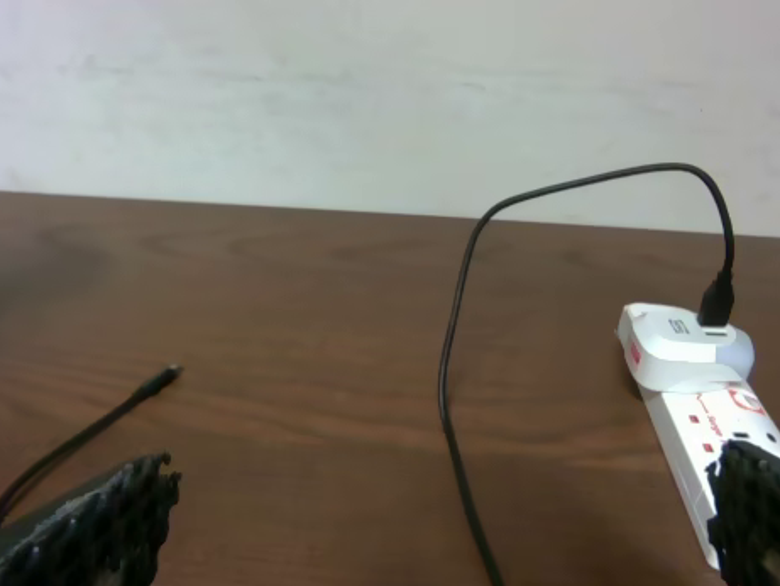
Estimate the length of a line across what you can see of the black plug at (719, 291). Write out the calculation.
True size: about 3.7 cm
Edge pixels: (710, 326), (725, 271)
Size in the image = sqrt((725 - 710)^2 + (326 - 271)^2) = 57 px
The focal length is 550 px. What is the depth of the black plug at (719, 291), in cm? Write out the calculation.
Depth = focal length * true size / size in the image = 550 * 3.7 / 57 = 35.7 cm
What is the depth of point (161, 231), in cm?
56.6
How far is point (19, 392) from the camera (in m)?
0.359
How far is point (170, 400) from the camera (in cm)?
35.3
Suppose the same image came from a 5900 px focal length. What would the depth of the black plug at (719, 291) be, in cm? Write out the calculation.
Depth = focal length * true size / size in the image = 5900 * 3.7 / 57 = 383.0 cm
